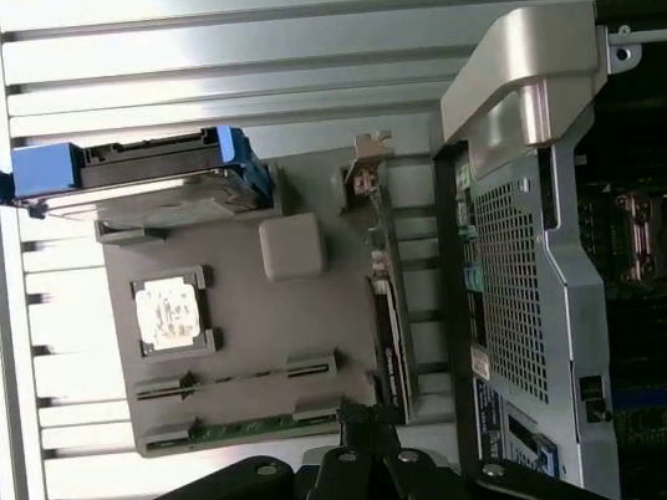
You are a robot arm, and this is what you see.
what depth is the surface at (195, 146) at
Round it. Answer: About 0.22 m from the camera.
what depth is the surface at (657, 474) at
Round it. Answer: About 0.35 m from the camera.
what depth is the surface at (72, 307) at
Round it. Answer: About 0.37 m from the camera.
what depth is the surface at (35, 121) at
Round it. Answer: About 0.37 m from the camera.
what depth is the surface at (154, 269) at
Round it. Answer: About 0.36 m from the camera.
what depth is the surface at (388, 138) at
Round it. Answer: About 0.25 m from the camera.
